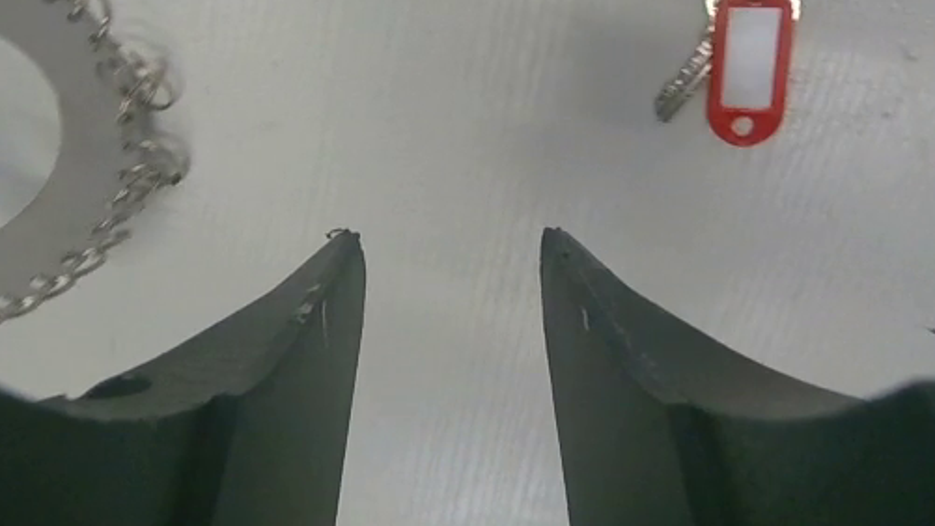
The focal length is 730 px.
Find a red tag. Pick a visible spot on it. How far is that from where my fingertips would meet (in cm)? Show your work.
Where the fingertips would meet: at (450, 245), depth ≈ 14.9 cm
Red tag: at (756, 10), depth ≈ 21.4 cm
Forward = object depth - fingertip depth = 21.4 - 14.9 = 6.5 cm
Right of the fingertips ≈ 9.0 cm
Down from the fingertips ≈ -6.1 cm
Distance = sqrt(forward^2 + right^2 + down^2) = sqrt(6.5^2 + 9.0^2 + (-6.1)^2) = 12.7 cm
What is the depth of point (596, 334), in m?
0.093
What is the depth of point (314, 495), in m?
0.100
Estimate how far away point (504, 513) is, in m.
0.271
